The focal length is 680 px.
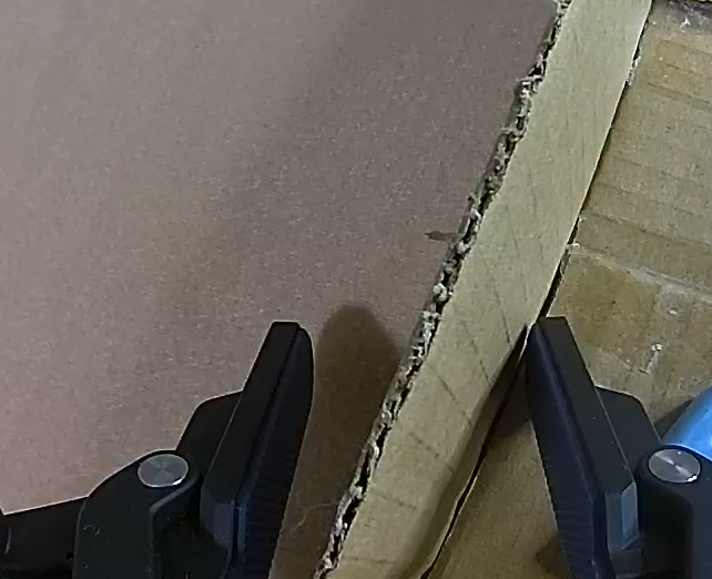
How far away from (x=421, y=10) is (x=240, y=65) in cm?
5.2

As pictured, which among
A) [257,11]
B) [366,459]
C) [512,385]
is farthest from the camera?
[257,11]

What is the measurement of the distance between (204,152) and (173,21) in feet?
0.17

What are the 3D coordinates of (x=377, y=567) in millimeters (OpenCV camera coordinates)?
(2, 36, 84)

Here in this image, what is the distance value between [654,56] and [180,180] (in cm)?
12.5

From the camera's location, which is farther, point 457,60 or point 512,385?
point 457,60

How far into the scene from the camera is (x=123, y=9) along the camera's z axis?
194 millimetres

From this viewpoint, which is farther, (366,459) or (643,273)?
(643,273)

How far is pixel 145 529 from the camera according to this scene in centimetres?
7.5

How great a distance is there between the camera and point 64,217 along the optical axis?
16.8 centimetres

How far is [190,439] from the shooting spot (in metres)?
0.09

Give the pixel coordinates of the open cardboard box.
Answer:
[546,138]

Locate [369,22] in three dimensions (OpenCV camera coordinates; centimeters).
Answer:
(0.3, -7.2, 17.6)

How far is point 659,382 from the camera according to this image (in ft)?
0.41

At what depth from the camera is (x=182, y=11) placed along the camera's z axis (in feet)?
0.62

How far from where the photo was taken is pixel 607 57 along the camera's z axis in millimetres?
124

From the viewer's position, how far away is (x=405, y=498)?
0.282 feet

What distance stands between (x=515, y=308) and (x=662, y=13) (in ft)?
0.34
